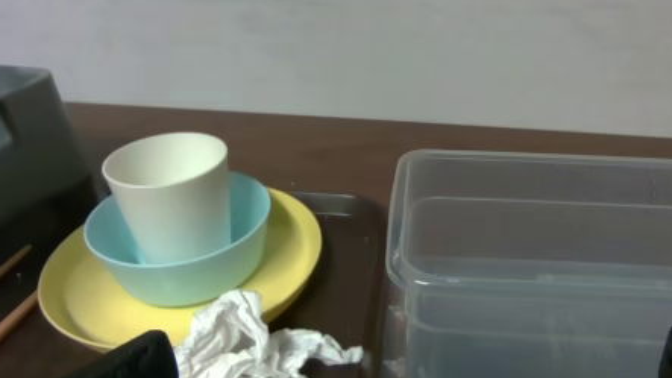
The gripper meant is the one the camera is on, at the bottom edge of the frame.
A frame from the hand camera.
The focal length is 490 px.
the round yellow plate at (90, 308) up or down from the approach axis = down
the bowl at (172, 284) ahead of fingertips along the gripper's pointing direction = 0.176 m
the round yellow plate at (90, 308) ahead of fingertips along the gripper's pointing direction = 0.179 m
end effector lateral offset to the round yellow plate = 0.204 m left
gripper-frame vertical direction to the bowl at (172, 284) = down
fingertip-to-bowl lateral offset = 0.145 m left
